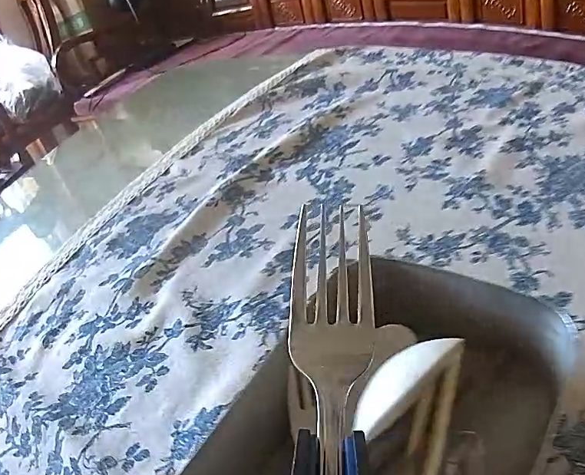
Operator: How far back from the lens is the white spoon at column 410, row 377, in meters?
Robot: It's roughly 0.173 meters from the lens.
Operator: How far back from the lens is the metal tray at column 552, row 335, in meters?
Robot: It's roughly 0.182 meters from the lens.
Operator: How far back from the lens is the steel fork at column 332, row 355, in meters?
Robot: It's roughly 0.140 meters from the lens.
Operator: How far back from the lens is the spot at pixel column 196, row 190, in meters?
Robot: It's roughly 0.463 meters from the lens.
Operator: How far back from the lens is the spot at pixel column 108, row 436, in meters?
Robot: It's roughly 0.256 meters from the lens.
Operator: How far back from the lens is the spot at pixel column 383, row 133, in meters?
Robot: It's roughly 0.453 meters from the lens.
